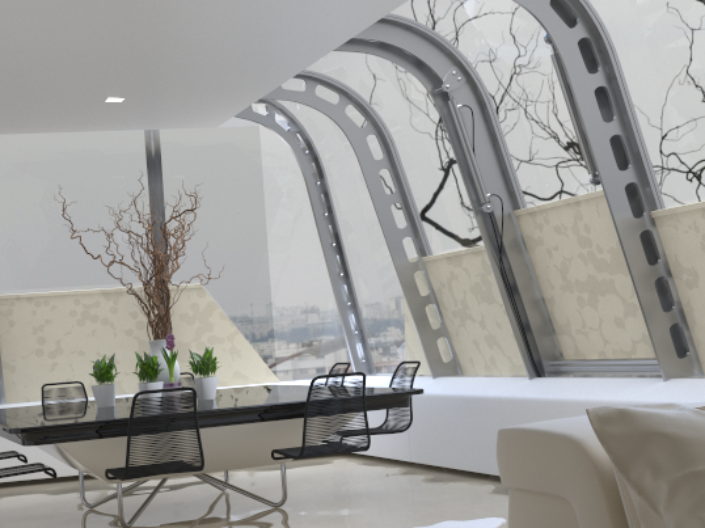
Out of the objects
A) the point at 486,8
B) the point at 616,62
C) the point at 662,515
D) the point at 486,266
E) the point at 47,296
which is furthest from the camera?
the point at 47,296

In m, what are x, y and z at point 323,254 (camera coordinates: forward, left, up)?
(11.25, 0.28, 0.09)

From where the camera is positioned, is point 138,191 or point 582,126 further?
point 138,191

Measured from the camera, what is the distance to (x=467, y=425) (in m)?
8.58

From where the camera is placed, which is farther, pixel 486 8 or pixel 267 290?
pixel 267 290

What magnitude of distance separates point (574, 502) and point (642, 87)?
429 cm

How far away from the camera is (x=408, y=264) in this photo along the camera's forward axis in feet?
31.6

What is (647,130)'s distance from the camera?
6.71 m

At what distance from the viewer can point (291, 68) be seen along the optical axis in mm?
7734

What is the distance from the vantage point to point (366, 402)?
23.6 feet

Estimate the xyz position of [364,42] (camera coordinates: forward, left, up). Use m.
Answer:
(7.93, -0.09, 1.49)

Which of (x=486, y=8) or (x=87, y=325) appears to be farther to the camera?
(x=87, y=325)

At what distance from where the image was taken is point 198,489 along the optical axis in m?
9.24

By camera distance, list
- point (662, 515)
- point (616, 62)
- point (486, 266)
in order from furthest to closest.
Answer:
point (486, 266)
point (616, 62)
point (662, 515)

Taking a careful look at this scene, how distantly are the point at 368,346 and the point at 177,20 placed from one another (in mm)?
5525

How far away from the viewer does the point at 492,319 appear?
29.3ft

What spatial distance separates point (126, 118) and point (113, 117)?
11 centimetres

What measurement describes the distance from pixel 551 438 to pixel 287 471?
733 centimetres

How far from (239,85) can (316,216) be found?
114 inches

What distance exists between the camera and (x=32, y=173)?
10644 millimetres

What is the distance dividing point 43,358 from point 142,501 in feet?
8.75

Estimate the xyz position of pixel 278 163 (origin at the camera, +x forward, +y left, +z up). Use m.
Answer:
(10.99, 0.68, 0.94)

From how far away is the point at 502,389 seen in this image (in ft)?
27.1
